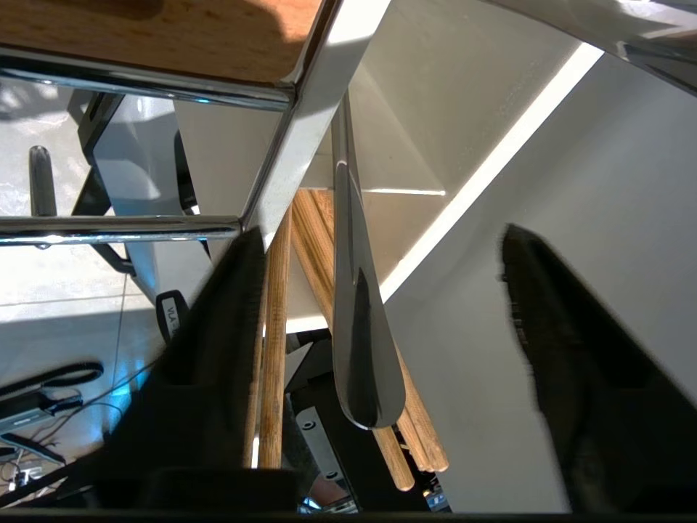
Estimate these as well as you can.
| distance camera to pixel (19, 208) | 32.2 in |
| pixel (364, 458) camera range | 15.0 in |
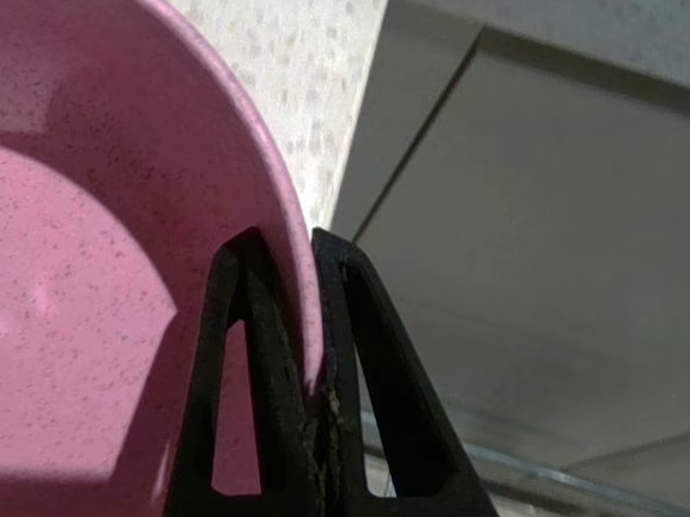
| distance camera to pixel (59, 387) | 7.0 in |
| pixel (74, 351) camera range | 7.0 in |
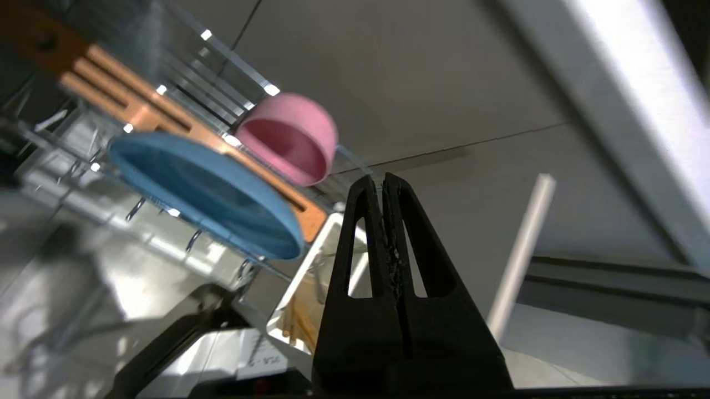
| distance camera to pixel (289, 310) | 17.3 in |
